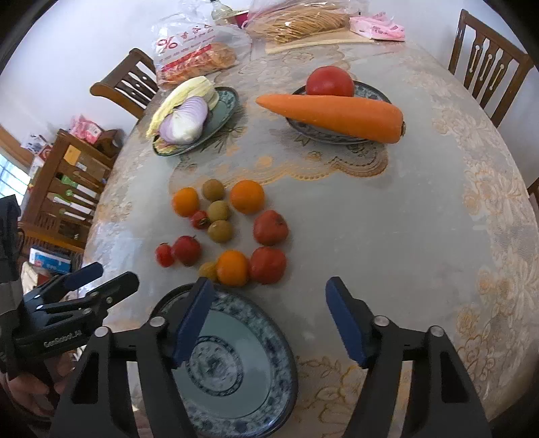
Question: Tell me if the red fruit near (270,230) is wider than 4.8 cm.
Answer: no

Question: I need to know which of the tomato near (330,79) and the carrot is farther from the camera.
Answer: the tomato

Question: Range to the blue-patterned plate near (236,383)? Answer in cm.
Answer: 15.4 cm

